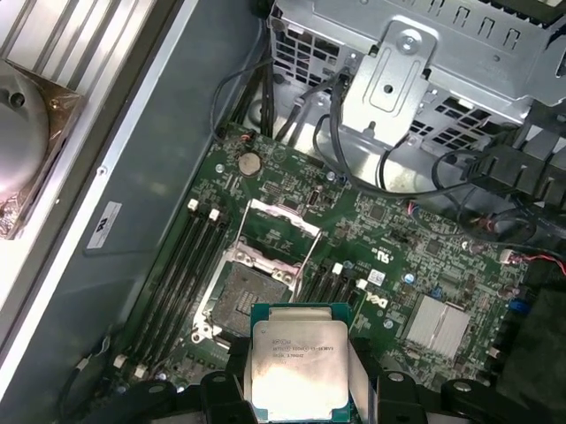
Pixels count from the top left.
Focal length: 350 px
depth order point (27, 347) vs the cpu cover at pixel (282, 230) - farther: the cpu cover at pixel (282, 230)
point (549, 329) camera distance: 10 in
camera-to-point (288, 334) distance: 6 in
